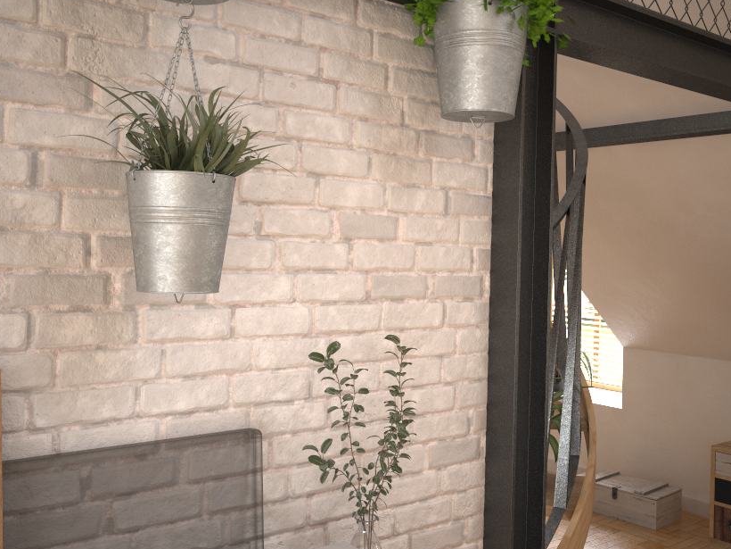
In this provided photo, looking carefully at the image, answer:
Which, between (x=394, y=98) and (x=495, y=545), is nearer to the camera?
(x=394, y=98)

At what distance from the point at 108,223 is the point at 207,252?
0.27 m

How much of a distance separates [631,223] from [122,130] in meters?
3.79

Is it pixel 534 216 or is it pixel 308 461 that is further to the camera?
pixel 534 216

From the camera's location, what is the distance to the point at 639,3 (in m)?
3.39

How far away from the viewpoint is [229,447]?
1.64 meters

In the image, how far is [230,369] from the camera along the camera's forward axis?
1651mm

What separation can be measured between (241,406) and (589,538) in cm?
393

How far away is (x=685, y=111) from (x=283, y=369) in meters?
2.82

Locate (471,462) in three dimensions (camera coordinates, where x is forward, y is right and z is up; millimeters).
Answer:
(2100, 279, -495)

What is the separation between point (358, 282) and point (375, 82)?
47 cm

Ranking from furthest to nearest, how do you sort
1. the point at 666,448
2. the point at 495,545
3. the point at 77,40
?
the point at 666,448, the point at 495,545, the point at 77,40

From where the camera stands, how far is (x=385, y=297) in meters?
1.90

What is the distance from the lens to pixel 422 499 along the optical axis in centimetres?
199

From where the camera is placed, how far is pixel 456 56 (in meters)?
1.74

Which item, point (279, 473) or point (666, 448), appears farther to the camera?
point (666, 448)

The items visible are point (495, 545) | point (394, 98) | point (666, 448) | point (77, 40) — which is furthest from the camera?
point (666, 448)

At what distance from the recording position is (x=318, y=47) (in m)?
1.75

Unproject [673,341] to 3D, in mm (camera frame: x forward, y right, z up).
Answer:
(5487, 2145, -465)

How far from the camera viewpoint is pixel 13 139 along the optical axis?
1.37m

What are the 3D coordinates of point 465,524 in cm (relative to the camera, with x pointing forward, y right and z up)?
(210, 26, -65)

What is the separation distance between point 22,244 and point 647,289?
449 cm

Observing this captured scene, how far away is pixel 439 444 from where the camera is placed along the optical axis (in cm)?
202
